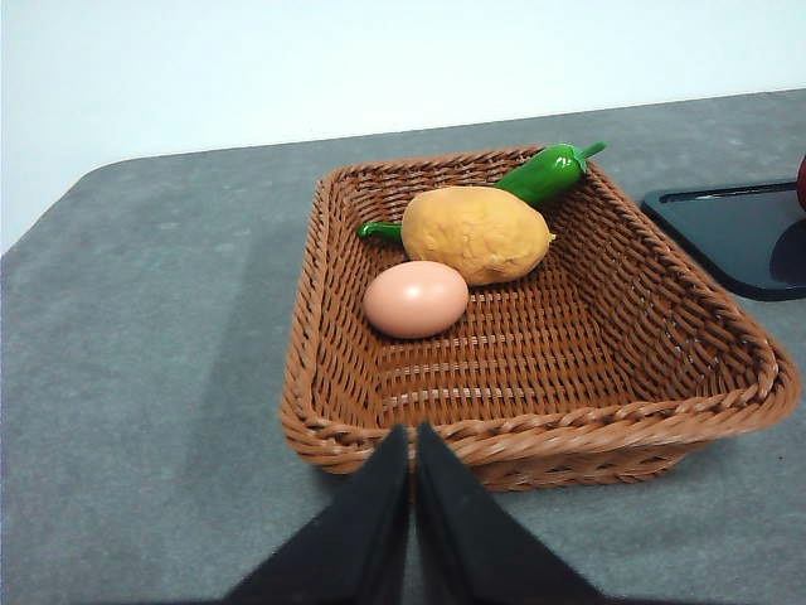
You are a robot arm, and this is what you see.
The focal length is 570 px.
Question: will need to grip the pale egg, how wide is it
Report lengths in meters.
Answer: 0.058

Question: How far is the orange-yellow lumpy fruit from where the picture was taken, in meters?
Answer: 0.336

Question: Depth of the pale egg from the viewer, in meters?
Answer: 0.309

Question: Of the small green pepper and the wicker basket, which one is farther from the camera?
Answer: small green pepper

